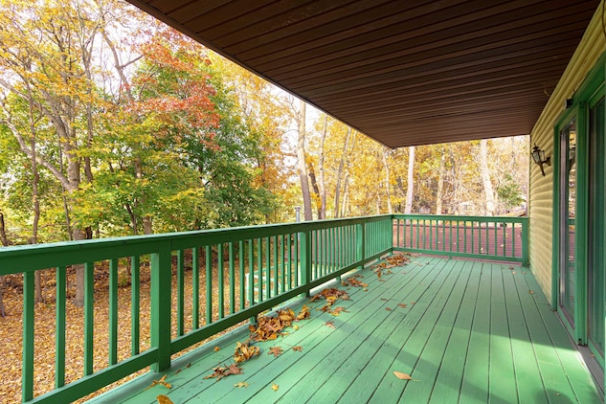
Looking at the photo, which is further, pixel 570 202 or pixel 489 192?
pixel 489 192

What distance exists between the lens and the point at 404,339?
2583 millimetres

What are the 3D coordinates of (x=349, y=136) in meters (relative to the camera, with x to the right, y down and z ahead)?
(2.41, -3.38, 15.20)

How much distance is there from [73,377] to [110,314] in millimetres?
4856

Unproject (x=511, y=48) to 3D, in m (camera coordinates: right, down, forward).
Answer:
(1.81, -1.33, 2.57)

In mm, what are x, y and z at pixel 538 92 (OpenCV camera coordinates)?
(2789, -1299, 3512)

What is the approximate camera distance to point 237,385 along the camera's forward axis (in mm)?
1922

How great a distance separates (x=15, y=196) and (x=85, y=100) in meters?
3.50

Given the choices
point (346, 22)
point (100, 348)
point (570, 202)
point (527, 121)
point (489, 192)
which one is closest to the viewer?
point (346, 22)

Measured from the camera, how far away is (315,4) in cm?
206

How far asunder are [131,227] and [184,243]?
23.3ft

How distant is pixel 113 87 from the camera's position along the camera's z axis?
8.03 m

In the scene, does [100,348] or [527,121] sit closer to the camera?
[527,121]

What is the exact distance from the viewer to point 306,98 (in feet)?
12.7

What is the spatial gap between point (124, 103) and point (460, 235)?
9228mm

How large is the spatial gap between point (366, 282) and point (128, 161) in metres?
7.01

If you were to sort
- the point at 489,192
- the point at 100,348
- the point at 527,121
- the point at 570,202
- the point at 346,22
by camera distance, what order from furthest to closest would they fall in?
the point at 489,192 > the point at 100,348 > the point at 527,121 > the point at 570,202 > the point at 346,22

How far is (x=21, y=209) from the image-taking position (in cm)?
769

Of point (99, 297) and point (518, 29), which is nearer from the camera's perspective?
point (518, 29)

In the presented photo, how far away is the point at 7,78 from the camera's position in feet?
21.2

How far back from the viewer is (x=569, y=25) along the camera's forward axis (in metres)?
2.25

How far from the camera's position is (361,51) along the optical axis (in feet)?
8.81

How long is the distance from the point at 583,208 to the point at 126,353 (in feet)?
23.9
